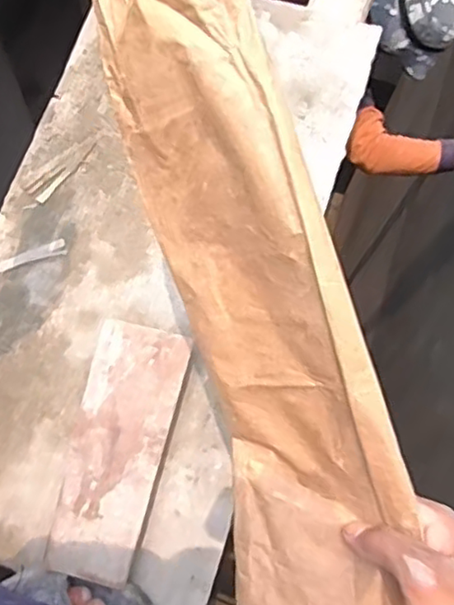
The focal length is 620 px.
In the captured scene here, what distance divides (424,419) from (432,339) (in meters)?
0.262

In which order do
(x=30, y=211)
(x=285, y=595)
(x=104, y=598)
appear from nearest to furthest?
(x=285, y=595) < (x=104, y=598) < (x=30, y=211)

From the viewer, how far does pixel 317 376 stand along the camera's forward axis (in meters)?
0.341

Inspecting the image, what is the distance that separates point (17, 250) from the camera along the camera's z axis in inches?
25.77

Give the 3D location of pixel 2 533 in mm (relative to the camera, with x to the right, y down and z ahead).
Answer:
(-214, 221, 568)

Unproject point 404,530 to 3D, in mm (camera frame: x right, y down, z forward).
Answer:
(95, 124, 342)

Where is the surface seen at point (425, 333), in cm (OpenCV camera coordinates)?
(58.1, 9.3, 188.6)

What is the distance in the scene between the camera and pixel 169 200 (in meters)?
0.352

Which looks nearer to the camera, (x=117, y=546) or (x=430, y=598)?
(x=430, y=598)

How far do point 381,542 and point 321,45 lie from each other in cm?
59.2

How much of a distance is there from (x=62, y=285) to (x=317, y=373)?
1.252 feet

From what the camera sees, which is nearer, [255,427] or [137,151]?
[137,151]

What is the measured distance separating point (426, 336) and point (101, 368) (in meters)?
1.461

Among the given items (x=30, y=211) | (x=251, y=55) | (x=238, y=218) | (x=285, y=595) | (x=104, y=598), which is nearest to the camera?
(x=251, y=55)

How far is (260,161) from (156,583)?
0.421 m

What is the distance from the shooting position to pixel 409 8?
4.668ft

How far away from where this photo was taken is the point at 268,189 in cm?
30.2

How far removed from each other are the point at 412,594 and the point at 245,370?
143 millimetres

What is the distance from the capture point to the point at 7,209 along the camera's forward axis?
666 mm

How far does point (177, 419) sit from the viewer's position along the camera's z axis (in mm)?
601

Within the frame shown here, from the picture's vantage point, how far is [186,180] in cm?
33.8

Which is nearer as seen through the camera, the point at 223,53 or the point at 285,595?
the point at 223,53

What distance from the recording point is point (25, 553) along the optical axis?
0.562m
